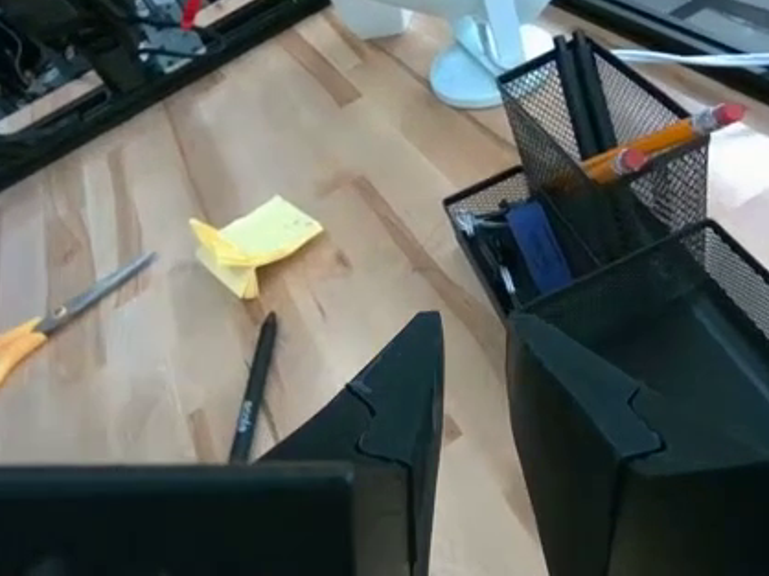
The gripper's remaining advance to be level with the black pen near (x=260, y=365) is 209 mm.
Aligning the fingers with the black pen near (x=260, y=365), as seen in the wrist camera, takes a vertical move of 139 mm down.
The lateral move that lines the hand up with the organizer near (x=681, y=311) is 115 mm right.
Compared with the fingertips, the black pen near (x=260, y=365) sits off to the side by 110 mm left.
Counting only the direction the gripper points, the organizer near (x=681, y=311) is ahead of the jaw tips by 168 mm.
